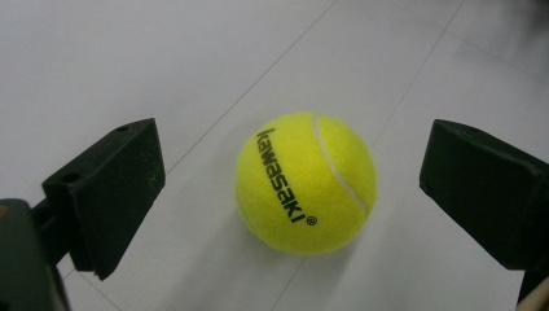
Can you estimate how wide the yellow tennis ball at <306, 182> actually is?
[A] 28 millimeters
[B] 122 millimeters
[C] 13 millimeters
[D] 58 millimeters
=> D
